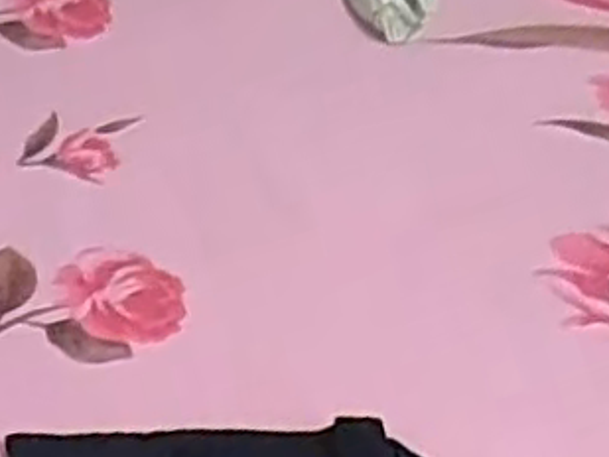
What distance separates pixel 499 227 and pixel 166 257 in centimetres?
22.2

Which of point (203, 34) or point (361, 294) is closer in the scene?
point (361, 294)

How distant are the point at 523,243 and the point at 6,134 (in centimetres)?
35.1

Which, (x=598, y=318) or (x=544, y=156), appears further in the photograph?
(x=544, y=156)

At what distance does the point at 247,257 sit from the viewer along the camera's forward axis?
0.747 meters

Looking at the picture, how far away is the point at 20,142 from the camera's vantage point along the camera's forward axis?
0.787 m

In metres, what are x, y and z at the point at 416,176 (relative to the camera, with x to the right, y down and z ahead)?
(0.075, -0.035, 0.813)

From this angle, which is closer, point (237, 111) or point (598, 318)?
point (598, 318)

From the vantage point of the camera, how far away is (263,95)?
2.802 feet

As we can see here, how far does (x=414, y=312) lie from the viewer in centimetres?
72.8

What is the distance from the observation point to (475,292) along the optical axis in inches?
29.56

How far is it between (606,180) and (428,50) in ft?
0.549

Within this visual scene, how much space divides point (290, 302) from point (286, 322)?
0.017 metres

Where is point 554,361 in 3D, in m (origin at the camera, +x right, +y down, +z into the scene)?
(0.149, 0.080, 0.728)

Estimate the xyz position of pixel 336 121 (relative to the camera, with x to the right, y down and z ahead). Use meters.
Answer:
(0.022, -0.075, 0.839)

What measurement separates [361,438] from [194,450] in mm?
90

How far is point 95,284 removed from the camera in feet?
2.345

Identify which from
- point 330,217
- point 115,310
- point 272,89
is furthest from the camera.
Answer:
point 272,89

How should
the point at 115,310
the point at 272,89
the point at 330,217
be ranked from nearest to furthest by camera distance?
the point at 115,310
the point at 330,217
the point at 272,89

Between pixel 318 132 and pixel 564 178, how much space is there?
172 mm

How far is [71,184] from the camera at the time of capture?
0.770 m

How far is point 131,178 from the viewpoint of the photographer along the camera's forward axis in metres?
0.785

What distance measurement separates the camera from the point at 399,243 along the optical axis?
2.518 ft
